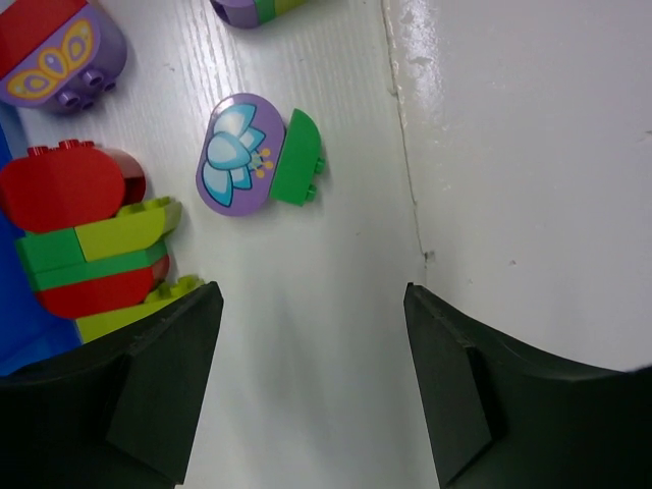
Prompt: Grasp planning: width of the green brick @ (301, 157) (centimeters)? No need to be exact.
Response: About 2 cm

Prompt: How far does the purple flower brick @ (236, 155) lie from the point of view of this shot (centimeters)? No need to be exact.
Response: About 20 cm

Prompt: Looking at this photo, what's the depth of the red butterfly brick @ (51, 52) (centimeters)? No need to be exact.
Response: About 19 cm

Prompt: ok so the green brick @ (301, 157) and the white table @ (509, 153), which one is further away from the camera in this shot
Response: The white table

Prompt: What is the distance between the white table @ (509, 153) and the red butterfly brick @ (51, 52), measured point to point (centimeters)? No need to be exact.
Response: About 25 cm

